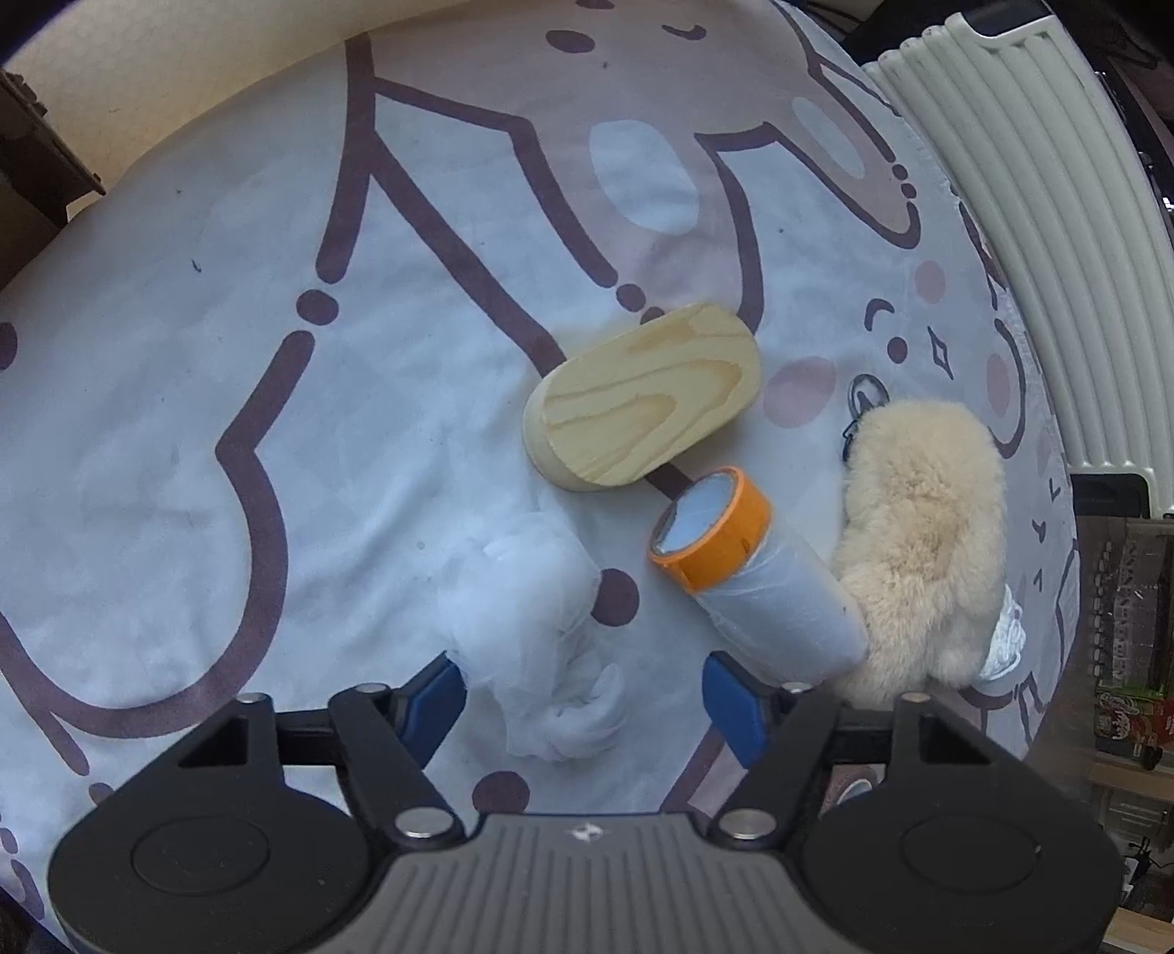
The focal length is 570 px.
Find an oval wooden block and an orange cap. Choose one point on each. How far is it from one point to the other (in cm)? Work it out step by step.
Oval wooden block: pixel (643, 397), depth: about 18.0 cm
Orange cap: pixel (729, 546), depth: about 17.1 cm
Offset in the image plane: about 5.5 cm
Depth offset = 18.0 - 17.1 = 0.9 cm
Distance = sqrt(offset in the image plane^2 + depth offset^2) = sqrt(5.5^2 + 0.9^2) = 5.6 cm
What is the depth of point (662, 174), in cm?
20.7
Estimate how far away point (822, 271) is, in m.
0.241
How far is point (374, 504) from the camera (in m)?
0.167
